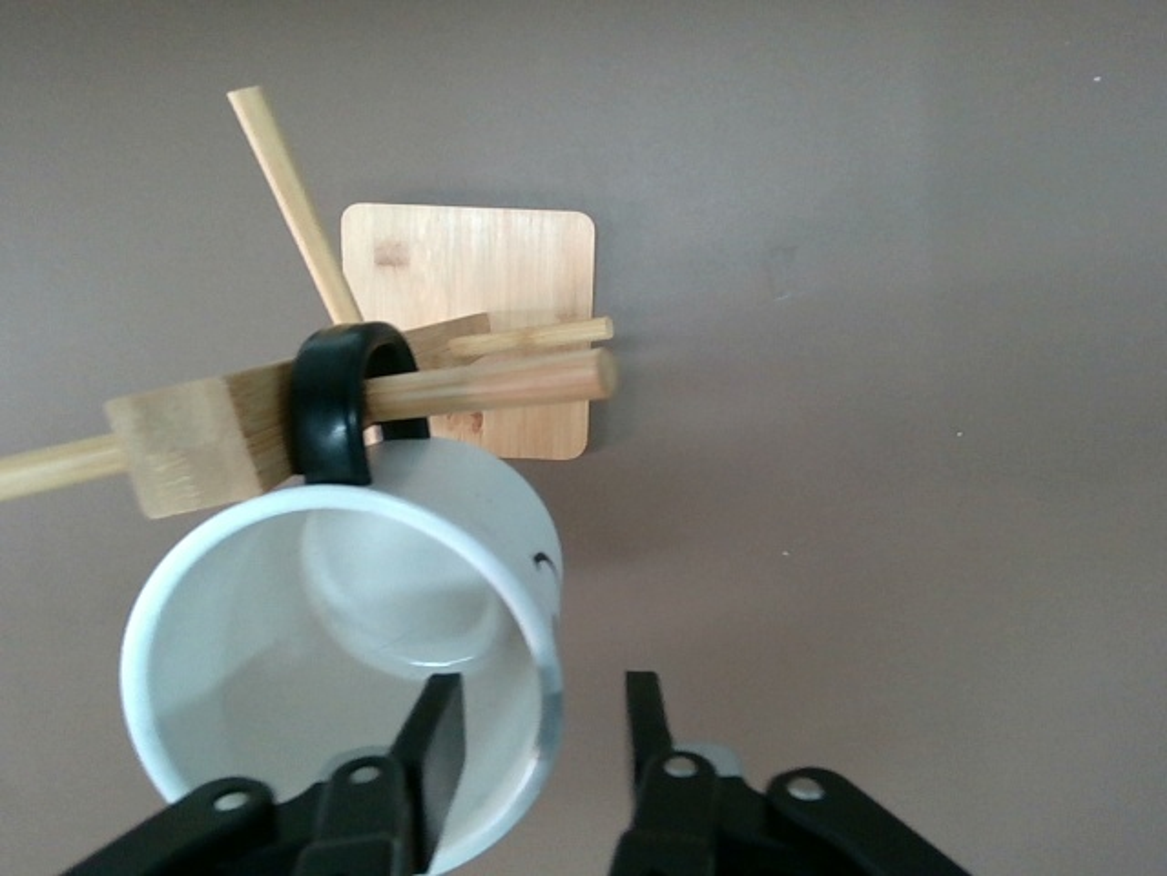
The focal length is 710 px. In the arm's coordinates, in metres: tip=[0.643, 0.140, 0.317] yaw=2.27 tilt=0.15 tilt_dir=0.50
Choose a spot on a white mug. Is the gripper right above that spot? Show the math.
White mug: pixel (289, 630)
Going straight down, the gripper lands at: (544, 713)
Offset right in the image ≈ -0.077 m
Offset up in the image ≈ 0.001 m
Image right, in the arm's axes = (cos(yaw), sin(yaw)) = (cos(2.27), sin(2.27)) = (-0.644, 0.765)
Image up, in the arm's axes = (-sin(yaw), cos(yaw)) = (-0.765, -0.644)
Move = offset right × image right + offset up × image up = -0.077 × (-0.644, 0.765) + 0.001 × (-0.765, -0.644) = (0.049, -0.060) m
Goal = tip + move = (0.643, 0.140) + (0.049, -0.060) = (0.692, 0.080) m
Length of the move = √(0.049² + (-0.060)²) = 0.077 m
Lined up (within 0.02 m)? 0.077 ≥ 0.02, so no
